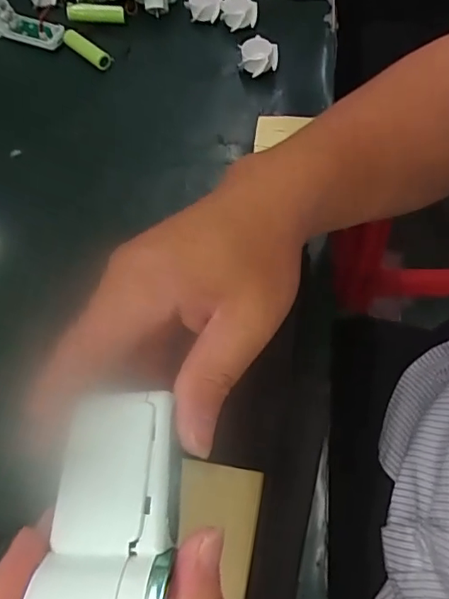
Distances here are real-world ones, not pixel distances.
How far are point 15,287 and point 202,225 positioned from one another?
21.7 centimetres

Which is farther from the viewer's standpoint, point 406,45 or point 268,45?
point 406,45

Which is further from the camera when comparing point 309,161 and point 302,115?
point 302,115

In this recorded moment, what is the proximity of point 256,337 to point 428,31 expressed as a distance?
54.5 cm

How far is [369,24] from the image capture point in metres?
0.637

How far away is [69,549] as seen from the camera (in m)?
0.190

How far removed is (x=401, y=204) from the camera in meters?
0.324

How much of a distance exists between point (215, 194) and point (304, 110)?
221 millimetres

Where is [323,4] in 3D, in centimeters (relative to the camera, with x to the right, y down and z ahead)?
(8.9, -26.5, 47.4)

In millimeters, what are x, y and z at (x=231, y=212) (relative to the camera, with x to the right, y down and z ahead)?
(3, -38, 232)

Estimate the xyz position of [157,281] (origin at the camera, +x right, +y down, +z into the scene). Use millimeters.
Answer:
(-25, -7, 208)

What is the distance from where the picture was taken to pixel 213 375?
21.4cm

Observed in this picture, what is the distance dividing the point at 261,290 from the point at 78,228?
0.225m

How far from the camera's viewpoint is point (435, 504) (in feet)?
1.030

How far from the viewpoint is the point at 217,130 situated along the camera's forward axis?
0.422 metres

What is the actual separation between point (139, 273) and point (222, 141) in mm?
240

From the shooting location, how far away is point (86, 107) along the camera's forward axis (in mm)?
448

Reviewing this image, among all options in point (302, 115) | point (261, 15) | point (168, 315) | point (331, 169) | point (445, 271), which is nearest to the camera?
point (168, 315)

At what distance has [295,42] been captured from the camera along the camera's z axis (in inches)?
18.12

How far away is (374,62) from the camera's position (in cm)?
68.8

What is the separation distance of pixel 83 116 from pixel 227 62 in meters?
0.131

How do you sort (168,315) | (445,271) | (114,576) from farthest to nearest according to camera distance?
(445,271) > (168,315) > (114,576)

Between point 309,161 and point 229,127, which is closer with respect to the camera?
point 309,161
